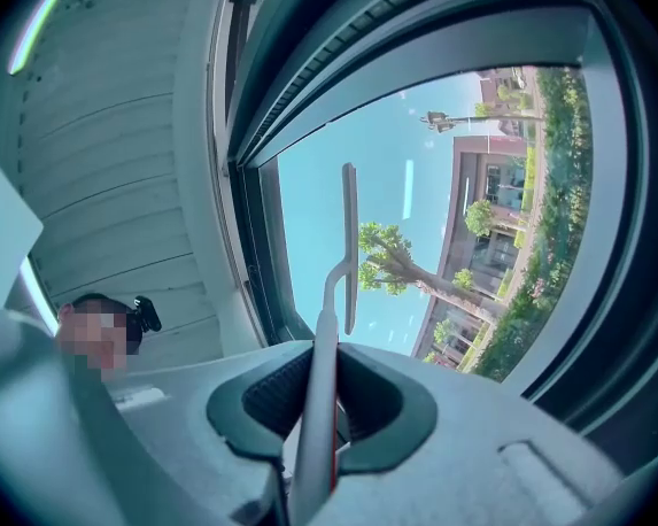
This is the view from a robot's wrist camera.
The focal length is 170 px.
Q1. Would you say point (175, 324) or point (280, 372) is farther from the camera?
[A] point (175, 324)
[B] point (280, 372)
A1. A

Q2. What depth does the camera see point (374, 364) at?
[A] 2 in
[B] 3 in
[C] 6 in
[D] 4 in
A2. B

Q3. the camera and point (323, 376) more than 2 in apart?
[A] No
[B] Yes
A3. B

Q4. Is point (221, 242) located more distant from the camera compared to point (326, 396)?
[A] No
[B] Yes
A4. B

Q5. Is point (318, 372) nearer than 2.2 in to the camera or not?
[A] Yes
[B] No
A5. B

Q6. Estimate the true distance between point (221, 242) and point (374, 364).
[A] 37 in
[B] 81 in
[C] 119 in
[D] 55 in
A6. D

